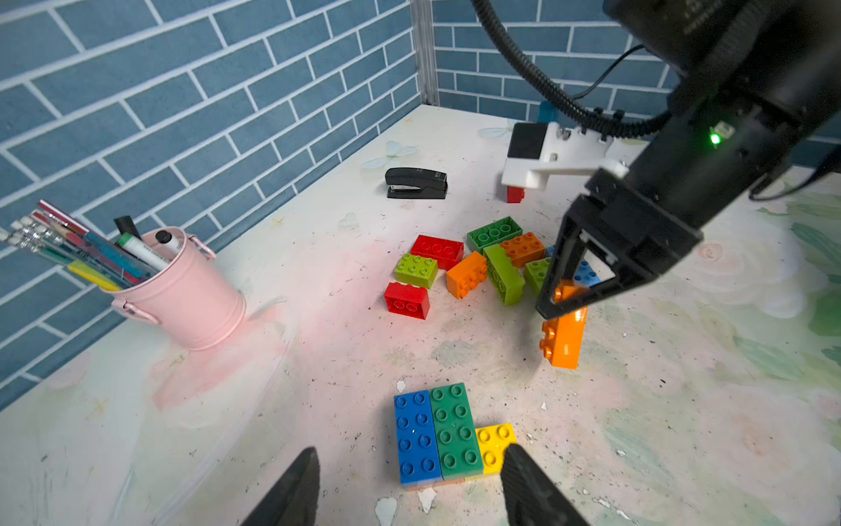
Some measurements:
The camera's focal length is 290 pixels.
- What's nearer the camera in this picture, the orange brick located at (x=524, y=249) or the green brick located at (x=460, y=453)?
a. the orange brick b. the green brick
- b
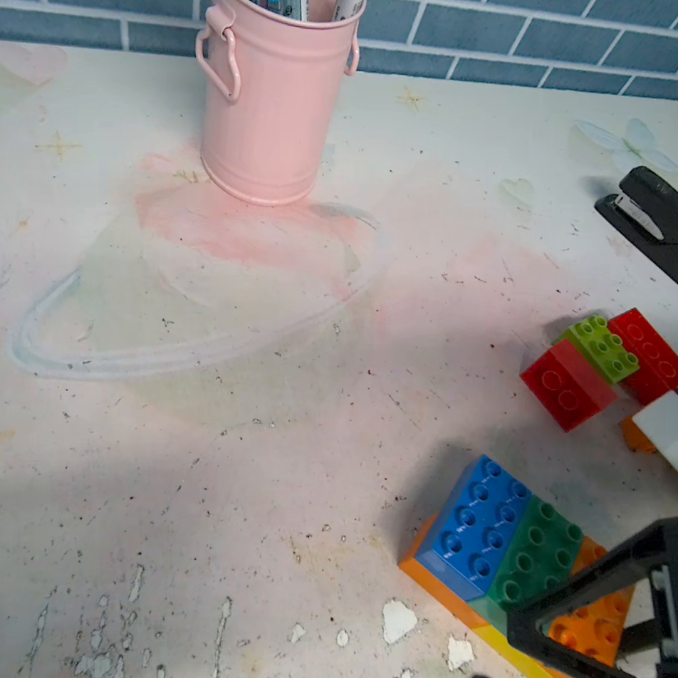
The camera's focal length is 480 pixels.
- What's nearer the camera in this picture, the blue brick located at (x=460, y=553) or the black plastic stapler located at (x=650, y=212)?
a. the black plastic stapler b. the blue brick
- b
